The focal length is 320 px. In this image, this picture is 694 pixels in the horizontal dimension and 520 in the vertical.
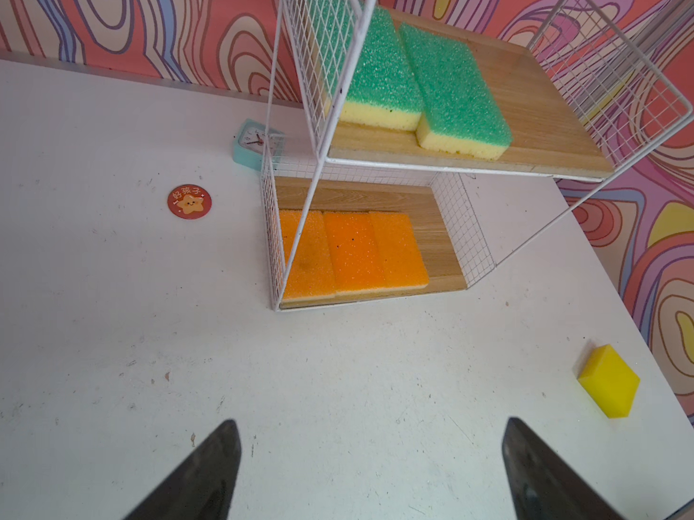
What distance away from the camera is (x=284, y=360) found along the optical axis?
0.38 m

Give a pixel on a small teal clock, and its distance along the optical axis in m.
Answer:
(256, 144), 0.475 m

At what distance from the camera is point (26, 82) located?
1.453ft

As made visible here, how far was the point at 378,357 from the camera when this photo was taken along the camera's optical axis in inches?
16.12

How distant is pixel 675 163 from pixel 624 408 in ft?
1.52

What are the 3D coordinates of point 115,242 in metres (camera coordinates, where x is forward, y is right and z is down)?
(0.382, -0.260, -0.019)

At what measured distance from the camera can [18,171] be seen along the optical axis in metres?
0.39

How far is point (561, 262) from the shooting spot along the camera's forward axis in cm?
61.0

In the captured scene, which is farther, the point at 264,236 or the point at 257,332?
the point at 264,236

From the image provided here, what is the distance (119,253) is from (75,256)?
0.124ft

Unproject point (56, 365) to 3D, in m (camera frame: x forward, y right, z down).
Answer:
(0.317, -0.268, 0.092)

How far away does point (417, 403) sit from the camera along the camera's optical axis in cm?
39.7

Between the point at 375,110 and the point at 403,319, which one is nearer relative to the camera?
the point at 375,110

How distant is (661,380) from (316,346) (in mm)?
643

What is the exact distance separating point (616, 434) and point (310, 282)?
1.698 feet

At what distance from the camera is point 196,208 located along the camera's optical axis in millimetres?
427

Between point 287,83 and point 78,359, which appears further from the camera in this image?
point 287,83

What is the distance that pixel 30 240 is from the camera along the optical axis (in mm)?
360
